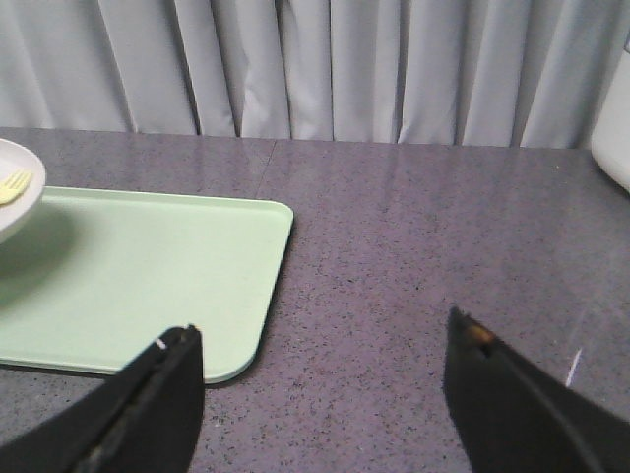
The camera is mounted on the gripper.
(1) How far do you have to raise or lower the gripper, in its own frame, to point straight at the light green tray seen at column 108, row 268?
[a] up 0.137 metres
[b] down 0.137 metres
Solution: b
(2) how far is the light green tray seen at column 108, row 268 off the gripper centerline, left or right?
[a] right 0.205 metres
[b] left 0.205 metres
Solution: b
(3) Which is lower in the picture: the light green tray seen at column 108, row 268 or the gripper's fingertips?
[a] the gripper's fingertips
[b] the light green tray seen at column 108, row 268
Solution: a
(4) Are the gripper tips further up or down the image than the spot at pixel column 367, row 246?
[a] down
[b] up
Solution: a
